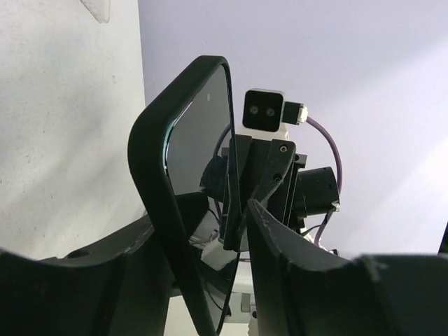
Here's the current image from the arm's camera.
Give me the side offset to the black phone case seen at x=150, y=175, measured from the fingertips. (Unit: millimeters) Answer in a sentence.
Laterally, the black phone case seen at x=150, y=175 lies away from the gripper tips by 14mm left.
